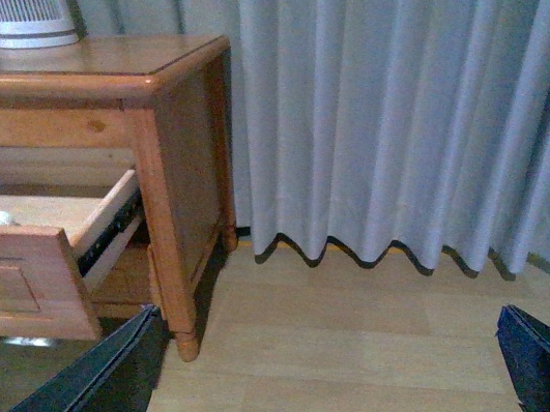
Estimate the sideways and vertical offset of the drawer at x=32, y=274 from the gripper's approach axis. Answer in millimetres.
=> Shift 255 millimetres to the left and 161 millimetres down.
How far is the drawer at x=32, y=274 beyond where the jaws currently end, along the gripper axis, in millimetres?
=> Roughly 235 millimetres.
